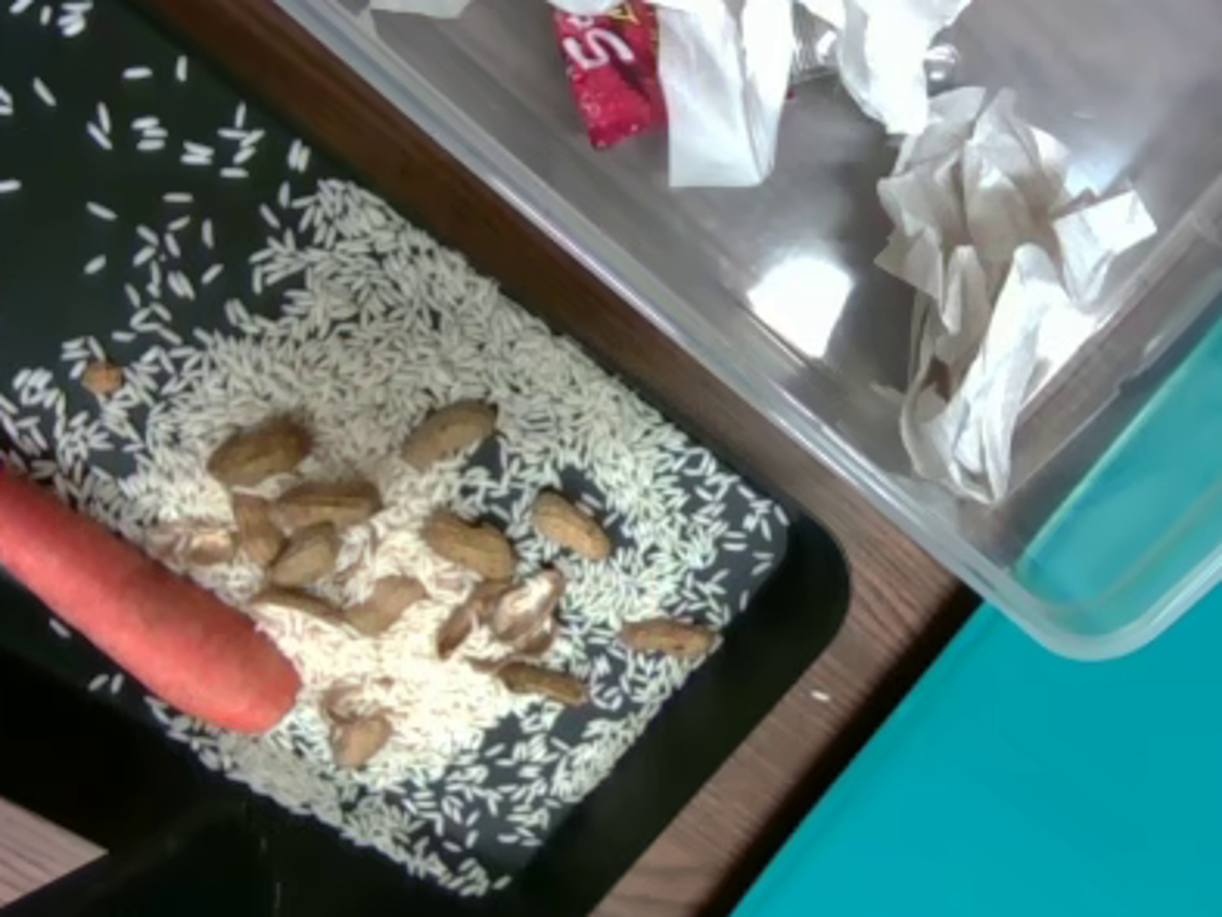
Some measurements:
<question>Suppose the arm on whichever side of the frame is closer handles the carrot. Is that the left-side arm?</question>
<answer>yes</answer>
<question>If the photo were flipped upside down, which of the red wrapper or the carrot would end up nearer the top edge?</question>
<answer>the carrot</answer>
<question>If the robot exchanged the positions of the carrot and the red wrapper, would the carrot appear on the right or left of the red wrapper?</question>
<answer>right</answer>
